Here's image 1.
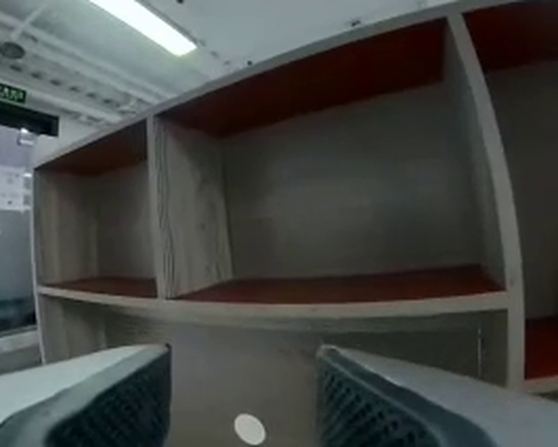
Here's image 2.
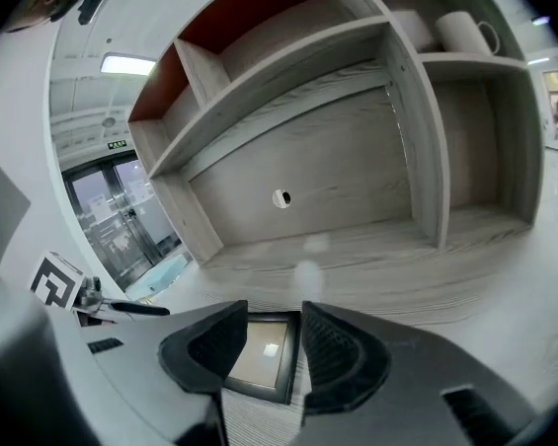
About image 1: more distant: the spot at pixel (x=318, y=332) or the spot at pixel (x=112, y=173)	The spot at pixel (x=112, y=173).
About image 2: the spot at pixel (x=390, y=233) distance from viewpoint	10 in.
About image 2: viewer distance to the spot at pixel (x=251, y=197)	17 in.
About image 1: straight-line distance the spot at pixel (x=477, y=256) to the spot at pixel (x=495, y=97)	7 in.
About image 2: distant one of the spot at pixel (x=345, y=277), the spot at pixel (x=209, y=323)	The spot at pixel (x=345, y=277).
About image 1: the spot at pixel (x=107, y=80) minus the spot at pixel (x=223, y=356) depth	86 in.
